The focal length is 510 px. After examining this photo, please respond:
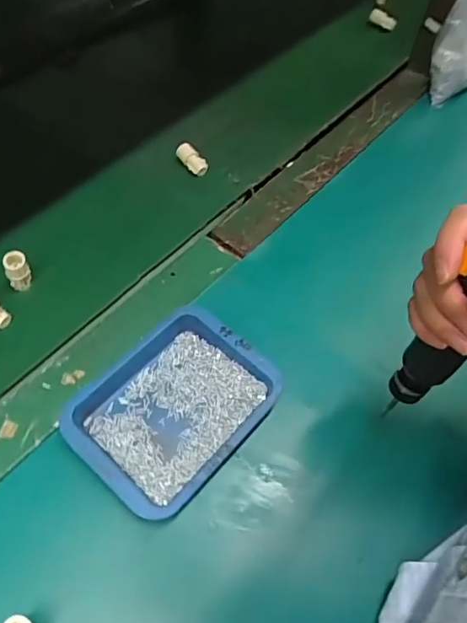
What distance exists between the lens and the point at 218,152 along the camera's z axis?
2.241ft

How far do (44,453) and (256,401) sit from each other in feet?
0.576

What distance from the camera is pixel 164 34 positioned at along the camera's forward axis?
0.896 m

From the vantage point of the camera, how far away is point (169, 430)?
418 millimetres

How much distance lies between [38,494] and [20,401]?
7.6cm

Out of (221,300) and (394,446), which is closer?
(394,446)

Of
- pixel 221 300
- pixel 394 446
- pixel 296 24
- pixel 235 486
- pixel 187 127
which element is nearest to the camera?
pixel 235 486

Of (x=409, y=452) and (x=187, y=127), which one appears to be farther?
(x=187, y=127)

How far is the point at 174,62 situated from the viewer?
98.8 cm

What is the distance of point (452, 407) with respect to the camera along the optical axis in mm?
441

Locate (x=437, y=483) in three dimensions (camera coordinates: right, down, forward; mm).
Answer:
(171, 145, 434)

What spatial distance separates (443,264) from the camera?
27.4 cm

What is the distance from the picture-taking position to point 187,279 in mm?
507

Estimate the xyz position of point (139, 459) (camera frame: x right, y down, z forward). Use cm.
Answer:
(-7.4, 11.7, 40.2)

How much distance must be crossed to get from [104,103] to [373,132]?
1.251 feet

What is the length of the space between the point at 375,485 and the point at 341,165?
0.365 meters

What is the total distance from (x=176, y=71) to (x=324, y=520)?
897mm

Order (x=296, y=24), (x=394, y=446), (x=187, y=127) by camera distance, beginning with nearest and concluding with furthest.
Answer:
(x=394, y=446) → (x=187, y=127) → (x=296, y=24)

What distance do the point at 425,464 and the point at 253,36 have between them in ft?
2.891

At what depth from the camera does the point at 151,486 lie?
1.283ft

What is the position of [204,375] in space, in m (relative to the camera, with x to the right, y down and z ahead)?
(-0.025, 0.055, 0.442)

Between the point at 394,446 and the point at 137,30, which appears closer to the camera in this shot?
the point at 394,446

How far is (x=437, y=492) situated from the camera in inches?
17.03
